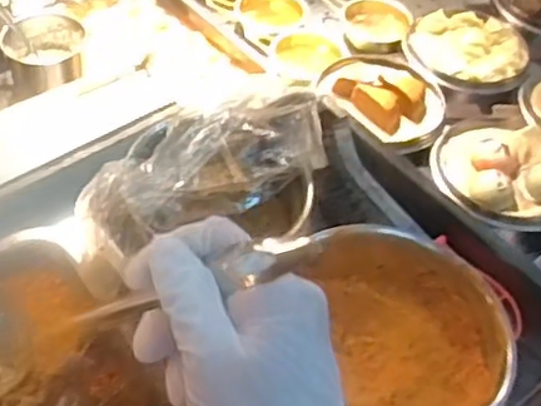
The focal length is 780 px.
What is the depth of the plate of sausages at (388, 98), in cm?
108.1
